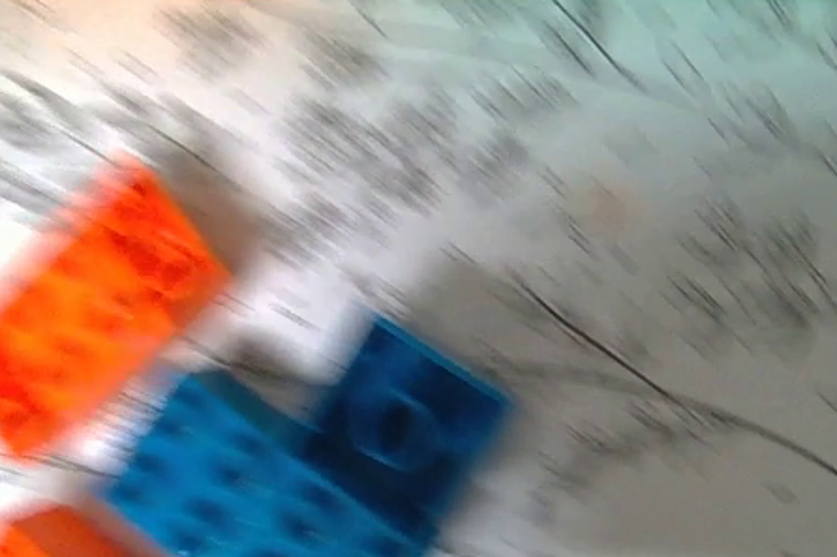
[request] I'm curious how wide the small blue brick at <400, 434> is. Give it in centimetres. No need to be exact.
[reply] 3
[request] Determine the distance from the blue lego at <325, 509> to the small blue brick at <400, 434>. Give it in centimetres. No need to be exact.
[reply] 2
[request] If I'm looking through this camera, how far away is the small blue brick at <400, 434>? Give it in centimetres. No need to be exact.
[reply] 13
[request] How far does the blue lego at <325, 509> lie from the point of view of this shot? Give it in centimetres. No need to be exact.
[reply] 14
